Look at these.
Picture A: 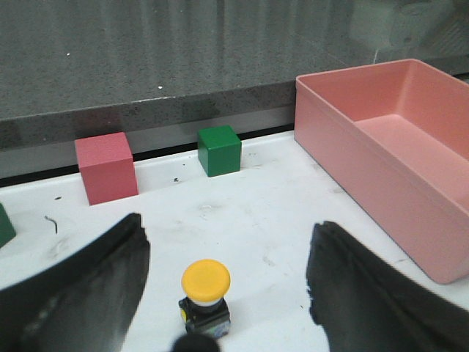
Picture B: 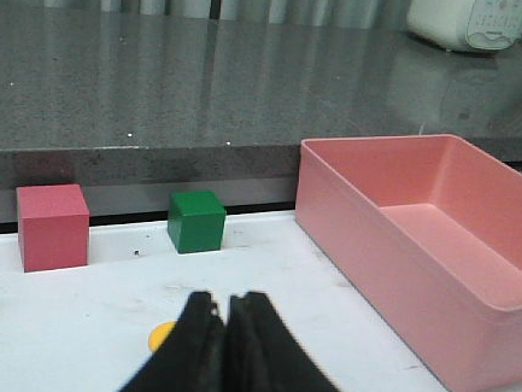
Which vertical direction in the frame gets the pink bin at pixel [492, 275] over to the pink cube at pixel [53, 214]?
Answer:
Up.
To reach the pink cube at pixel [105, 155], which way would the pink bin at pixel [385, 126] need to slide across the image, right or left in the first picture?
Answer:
Left.
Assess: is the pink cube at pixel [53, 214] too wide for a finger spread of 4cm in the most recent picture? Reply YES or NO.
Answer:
YES.
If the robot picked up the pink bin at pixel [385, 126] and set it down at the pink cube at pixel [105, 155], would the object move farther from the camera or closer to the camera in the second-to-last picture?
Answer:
Closer.
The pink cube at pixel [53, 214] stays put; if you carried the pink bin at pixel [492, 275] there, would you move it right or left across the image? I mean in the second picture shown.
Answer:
Left.
